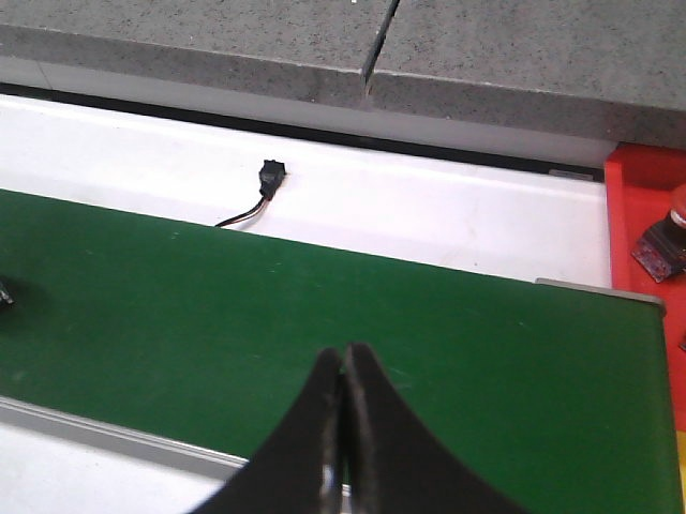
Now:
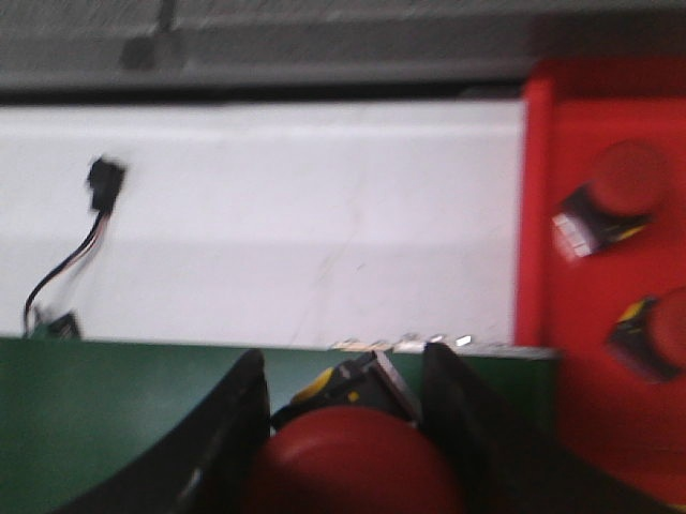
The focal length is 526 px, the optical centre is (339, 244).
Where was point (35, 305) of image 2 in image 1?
hidden
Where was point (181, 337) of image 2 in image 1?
hidden
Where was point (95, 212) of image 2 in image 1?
[263, 196]
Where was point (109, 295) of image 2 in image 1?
hidden
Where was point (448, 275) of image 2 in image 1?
hidden
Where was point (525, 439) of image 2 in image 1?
on the gripper
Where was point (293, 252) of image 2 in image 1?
[423, 248]
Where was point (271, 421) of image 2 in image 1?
on the gripper
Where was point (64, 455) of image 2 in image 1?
[255, 319]
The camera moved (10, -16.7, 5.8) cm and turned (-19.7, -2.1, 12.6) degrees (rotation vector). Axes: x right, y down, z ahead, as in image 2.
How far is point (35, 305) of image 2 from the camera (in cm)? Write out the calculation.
In image 1: hidden, so can't triangulate
Depth ≈ 37.7 cm
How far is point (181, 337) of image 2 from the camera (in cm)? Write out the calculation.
In image 1: hidden, so can't triangulate
Depth ≈ 35.2 cm
